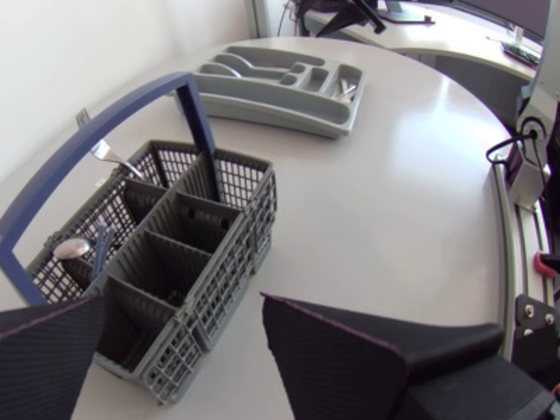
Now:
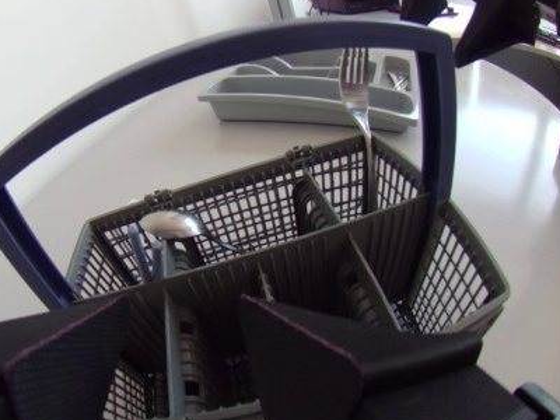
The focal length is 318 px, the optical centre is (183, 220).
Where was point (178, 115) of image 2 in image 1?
hidden
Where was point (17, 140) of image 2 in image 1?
[40, 168]
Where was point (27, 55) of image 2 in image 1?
[14, 42]
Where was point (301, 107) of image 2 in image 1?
[249, 110]
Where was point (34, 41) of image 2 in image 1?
[21, 29]
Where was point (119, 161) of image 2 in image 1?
hidden
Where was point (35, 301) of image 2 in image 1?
hidden
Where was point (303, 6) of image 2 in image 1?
out of view
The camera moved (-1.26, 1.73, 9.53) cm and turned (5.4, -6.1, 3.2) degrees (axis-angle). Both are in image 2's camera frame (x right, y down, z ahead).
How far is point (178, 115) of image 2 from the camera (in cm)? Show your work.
Match in image 1: hidden, so can't triangulate
Depth ≈ 63.5 cm
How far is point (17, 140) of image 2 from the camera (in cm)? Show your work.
Match in image 1: (40, 168)
Lens distortion: too large to triangulate
Depth ≈ 9.7 cm
